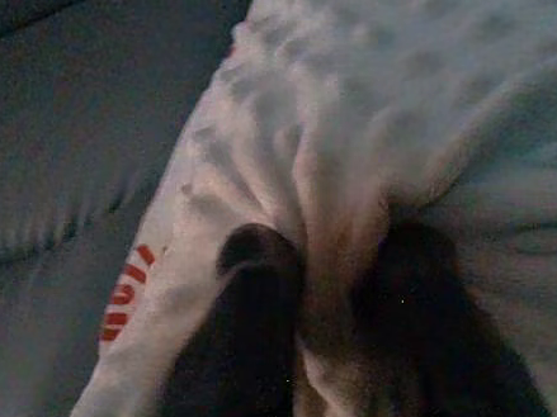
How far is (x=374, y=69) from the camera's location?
124mm

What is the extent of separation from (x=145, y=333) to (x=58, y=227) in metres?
0.202

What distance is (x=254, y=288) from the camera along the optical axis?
7.3 centimetres

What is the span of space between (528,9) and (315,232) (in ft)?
0.253

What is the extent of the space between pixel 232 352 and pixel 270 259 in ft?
0.061

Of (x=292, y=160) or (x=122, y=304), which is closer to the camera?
(x=292, y=160)

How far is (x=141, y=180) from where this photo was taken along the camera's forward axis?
0.275 m

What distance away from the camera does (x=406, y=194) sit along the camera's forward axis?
3.61 inches

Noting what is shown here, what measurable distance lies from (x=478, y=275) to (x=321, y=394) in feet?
0.115

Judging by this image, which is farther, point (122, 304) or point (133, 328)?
point (122, 304)

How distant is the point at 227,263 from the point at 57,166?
267 millimetres

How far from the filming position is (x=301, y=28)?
0.522 ft

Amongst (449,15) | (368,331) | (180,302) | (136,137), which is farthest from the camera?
(136,137)

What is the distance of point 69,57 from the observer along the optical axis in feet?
1.328

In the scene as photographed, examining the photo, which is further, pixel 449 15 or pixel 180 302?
pixel 449 15

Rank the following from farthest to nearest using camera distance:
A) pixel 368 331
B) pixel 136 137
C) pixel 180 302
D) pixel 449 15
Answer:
1. pixel 136 137
2. pixel 449 15
3. pixel 180 302
4. pixel 368 331

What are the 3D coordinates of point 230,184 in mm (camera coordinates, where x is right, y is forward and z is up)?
(-11, 127, 6)

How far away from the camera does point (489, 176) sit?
3.67 inches

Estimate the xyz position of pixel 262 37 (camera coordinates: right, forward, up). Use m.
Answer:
(-0.005, 0.172, 0.056)

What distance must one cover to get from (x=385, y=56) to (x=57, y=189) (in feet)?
0.782

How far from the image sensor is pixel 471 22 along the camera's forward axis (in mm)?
126

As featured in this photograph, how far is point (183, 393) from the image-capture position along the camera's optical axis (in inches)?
2.41

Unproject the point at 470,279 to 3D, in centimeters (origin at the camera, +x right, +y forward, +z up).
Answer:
(3.4, 9.0, -1.3)
